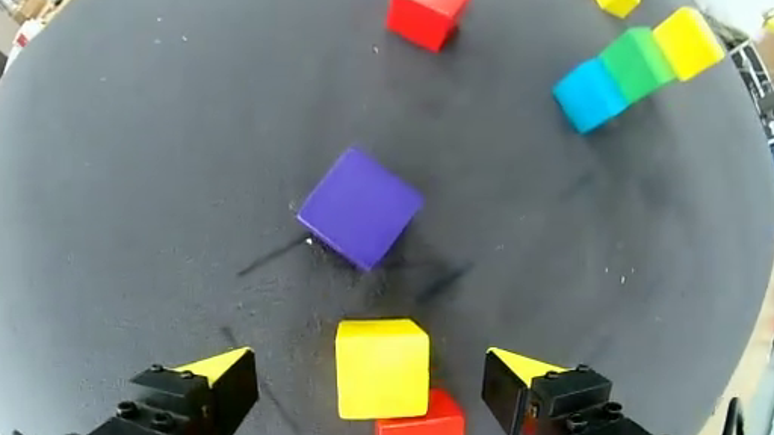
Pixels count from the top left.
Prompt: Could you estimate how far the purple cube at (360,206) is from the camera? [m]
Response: It's 0.099 meters away.

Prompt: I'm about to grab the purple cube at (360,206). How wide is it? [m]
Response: roughly 0.030 meters

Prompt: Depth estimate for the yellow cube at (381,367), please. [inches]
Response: 3.7 inches from the camera.

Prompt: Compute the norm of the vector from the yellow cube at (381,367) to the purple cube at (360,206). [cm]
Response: Around 5.1 centimeters, point to point.

